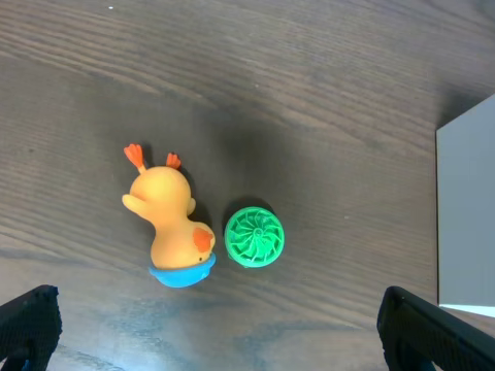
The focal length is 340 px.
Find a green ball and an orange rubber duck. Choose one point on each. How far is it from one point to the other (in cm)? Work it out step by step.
Green ball: at (255, 237), depth ≈ 28.2 cm
Orange rubber duck: at (158, 200), depth ≈ 26.8 cm
Difference across the image ≈ 8.5 cm
Depth difference = 28.2 - 26.8 = 1.4 cm
Straight-line distance = √(difference across the image² + depth difference²) = √(8.5² + 1.4²) = 8.6 cm
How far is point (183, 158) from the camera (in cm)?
32.9
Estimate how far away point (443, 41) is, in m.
0.407
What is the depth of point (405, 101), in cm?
37.5
